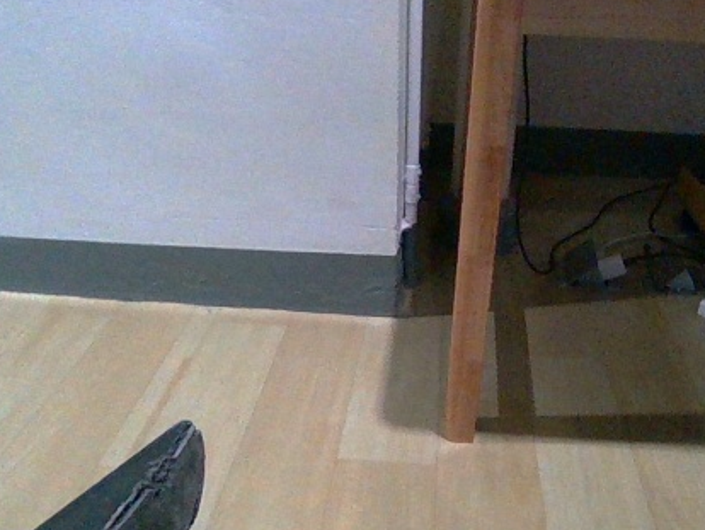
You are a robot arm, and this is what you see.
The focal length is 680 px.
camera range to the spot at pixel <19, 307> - 1116 millimetres
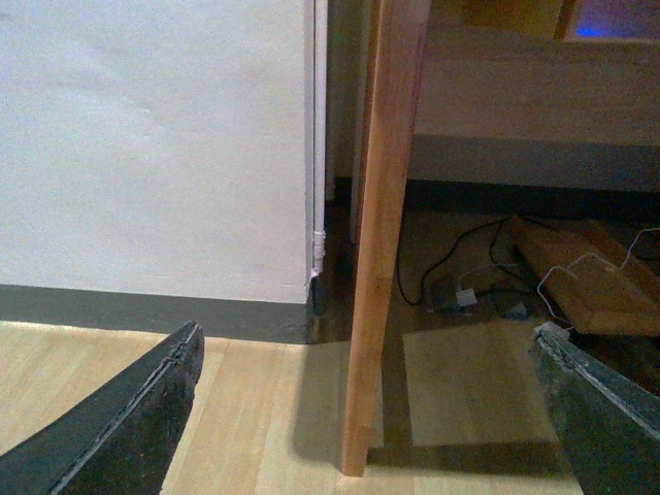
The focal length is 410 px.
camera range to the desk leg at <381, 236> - 427 millimetres
